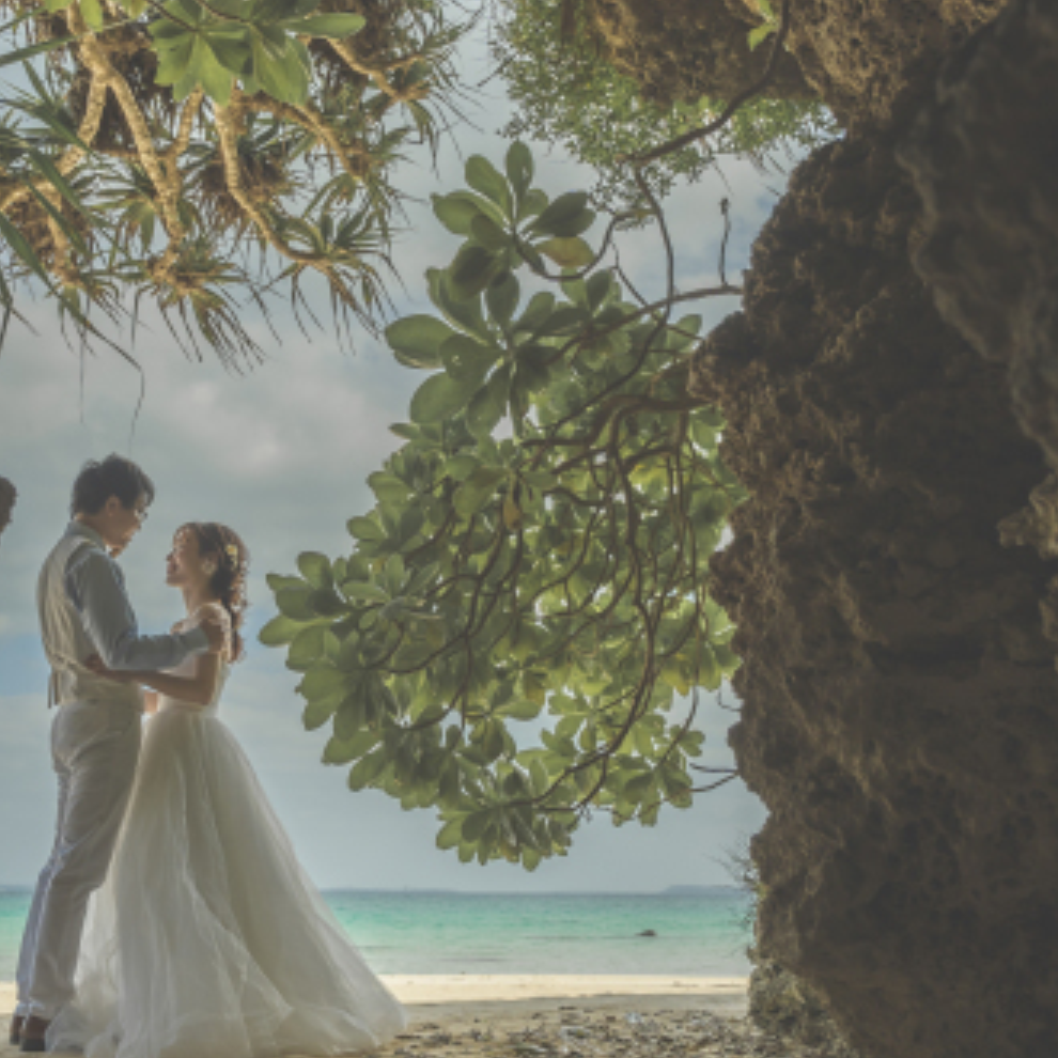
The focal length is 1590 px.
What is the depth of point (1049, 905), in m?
2.445
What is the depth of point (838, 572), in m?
2.545
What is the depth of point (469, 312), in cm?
301.4
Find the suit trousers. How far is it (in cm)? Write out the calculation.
Location: (78, 844)
Edges: (40, 1017), (110, 700)
Apparent size = √((110 - 40)² + (1017 - 700)²) = 325 px
Actual size ≈ 99.9 cm
Distance = focal length × actual size / apparent size = 1590 × 99.9 / 325 = 488.7 cm
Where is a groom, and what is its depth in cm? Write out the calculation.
Location: (84, 732)
Edges: (40, 1053), (117, 456)
Apparent size = √((117 - 40)² + (1053 - 456)²) = 602 px
Actual size ≈ 186.2 cm
Distance = focal length × actual size / apparent size = 1590 × 186.2 / 602 = 491.8 cm
